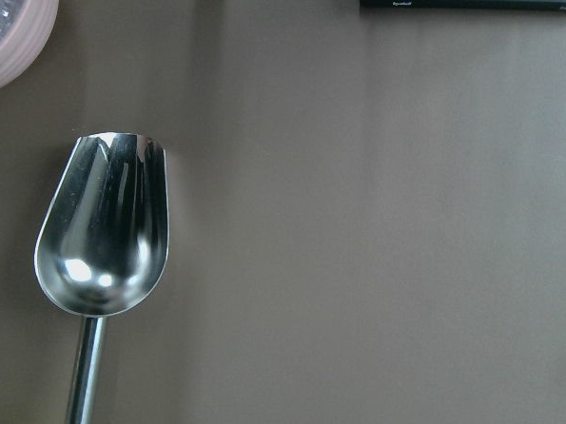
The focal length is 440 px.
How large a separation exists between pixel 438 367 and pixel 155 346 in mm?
246

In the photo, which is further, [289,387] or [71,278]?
[289,387]

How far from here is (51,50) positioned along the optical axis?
0.369 metres

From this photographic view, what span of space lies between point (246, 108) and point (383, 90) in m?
0.120

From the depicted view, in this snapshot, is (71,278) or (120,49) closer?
(71,278)

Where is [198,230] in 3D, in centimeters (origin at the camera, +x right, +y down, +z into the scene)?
(-7.2, 1.6, 37.7)

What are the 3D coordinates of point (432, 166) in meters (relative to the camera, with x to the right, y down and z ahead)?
(0.131, -0.040, 0.385)

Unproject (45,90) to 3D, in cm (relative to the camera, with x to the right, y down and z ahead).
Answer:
(-19.9, -10.2, 36.9)

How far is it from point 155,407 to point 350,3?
0.386 meters

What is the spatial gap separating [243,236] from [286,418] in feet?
0.534

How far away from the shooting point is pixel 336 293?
0.382 m

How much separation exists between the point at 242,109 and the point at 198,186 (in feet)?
0.249

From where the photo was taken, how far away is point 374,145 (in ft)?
1.257

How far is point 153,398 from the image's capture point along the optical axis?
0.375 metres

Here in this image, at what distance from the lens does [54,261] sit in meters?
0.335

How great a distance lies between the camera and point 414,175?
15.14 inches

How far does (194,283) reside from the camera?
37.7 centimetres

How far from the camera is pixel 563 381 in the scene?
1.285 feet

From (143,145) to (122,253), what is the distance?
0.291ft

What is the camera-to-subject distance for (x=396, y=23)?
383mm
